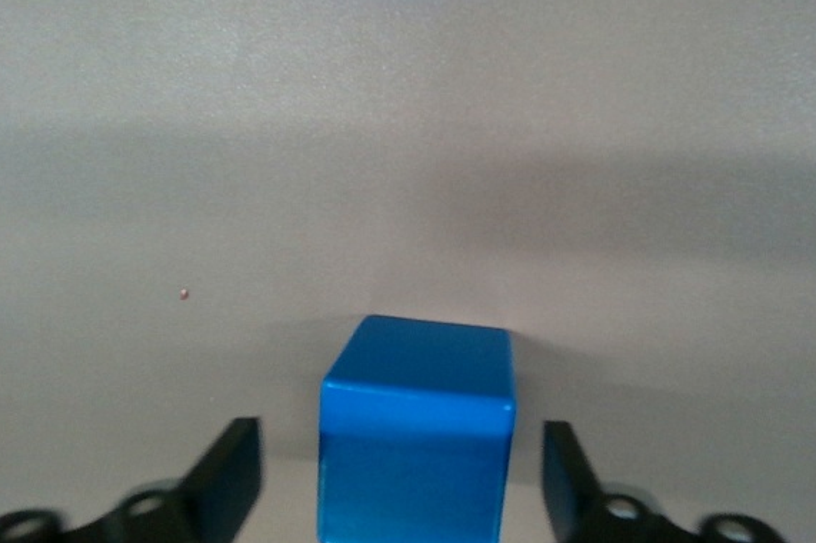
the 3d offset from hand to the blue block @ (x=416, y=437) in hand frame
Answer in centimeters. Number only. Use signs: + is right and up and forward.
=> (+0, +2, -3)
